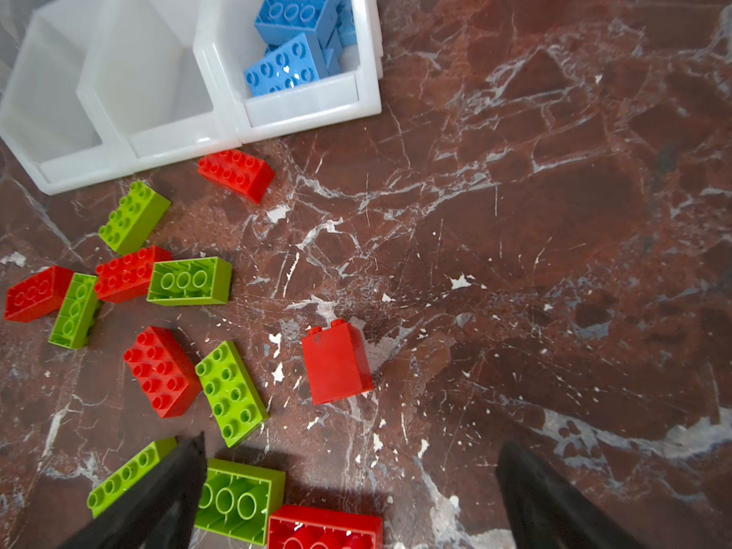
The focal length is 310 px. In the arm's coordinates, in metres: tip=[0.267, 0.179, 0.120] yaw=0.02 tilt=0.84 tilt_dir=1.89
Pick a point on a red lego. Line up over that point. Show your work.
Red lego: at (162, 367)
Going straight down, the gripper lands at: (399, 419)
Error right in the image ~ -0.173 m
Error up in the image ~ 0.032 m
Image right, in the arm's axes = (cos(yaw), sin(yaw)) = (cos(0.02), sin(0.02)) = (1.000, 0.020)
Image up, in the arm's axes = (-sin(yaw), cos(yaw)) = (-0.020, 1.000)
Move = error right * image right + error up * image up = -0.173 * (1.000, 0.020) + 0.032 * (-0.020, 1.000) = (-0.174, 0.029) m
New position = tip + move = (0.267, 0.179) + (-0.174, 0.029) = (0.093, 0.208) m
Length of the move = sqrt((-0.174)**2 + 0.029**2) = 0.176 m
Lined up before the move (within 0.02 m)? 0.176 >= 0.02, so no
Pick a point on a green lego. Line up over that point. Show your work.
Green lego: at (131, 223)
Going straight down, the gripper lands at: (399, 419)
Error right in the image ~ -0.237 m
Error up in the image ~ 0.155 m
Image right, in the arm's axes = (cos(yaw), sin(yaw)) = (cos(0.02), sin(0.02)) = (1.000, 0.020)
Image up, in the arm's axes = (-sin(yaw), cos(yaw)) = (-0.020, 1.000)
Move = error right * image right + error up * image up = -0.237 * (1.000, 0.020) + 0.155 * (-0.020, 1.000) = (-0.240, 0.150) m
New position = tip + move = (0.267, 0.179) + (-0.240, 0.150) = (0.027, 0.329) m
Length of the move = sqrt((-0.240)**2 + 0.150**2) = 0.283 m
Lined up before the move (within 0.02 m)? 0.283 >= 0.02, so no
